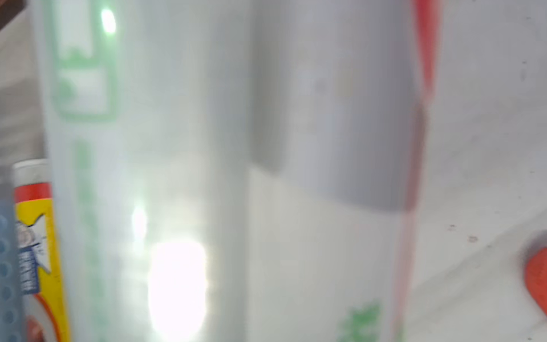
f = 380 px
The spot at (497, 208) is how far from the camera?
About 215mm.

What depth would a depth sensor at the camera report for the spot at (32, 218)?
About 222mm.

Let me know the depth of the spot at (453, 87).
About 226mm.

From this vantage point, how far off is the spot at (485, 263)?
About 212mm.

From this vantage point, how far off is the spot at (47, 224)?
About 220mm.

